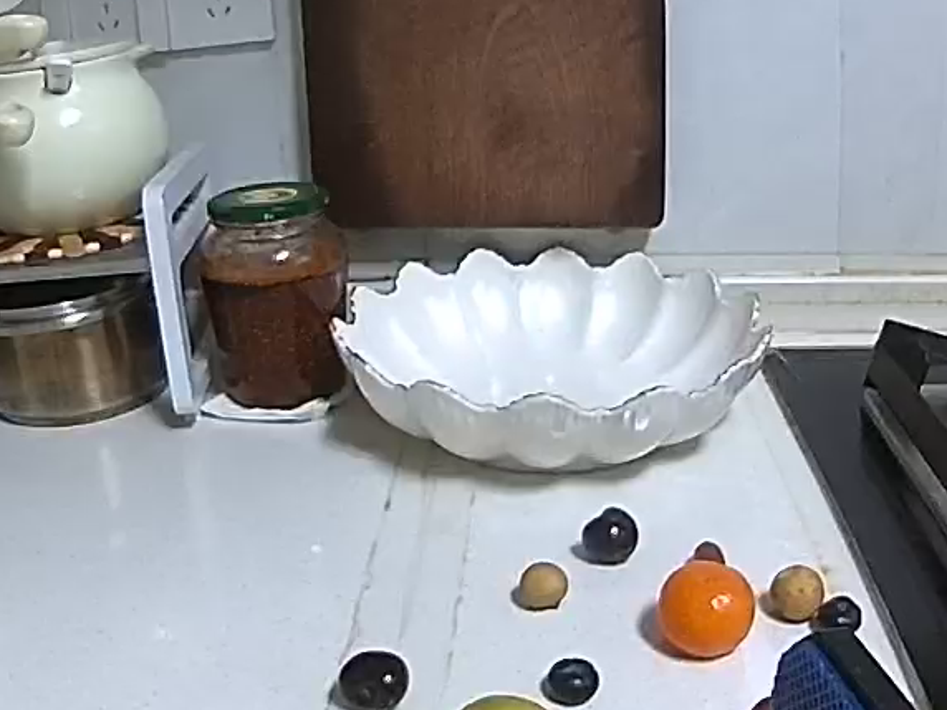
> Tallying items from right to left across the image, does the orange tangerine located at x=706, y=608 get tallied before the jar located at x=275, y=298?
Yes.
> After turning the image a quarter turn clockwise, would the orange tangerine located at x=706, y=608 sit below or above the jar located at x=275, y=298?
Below.
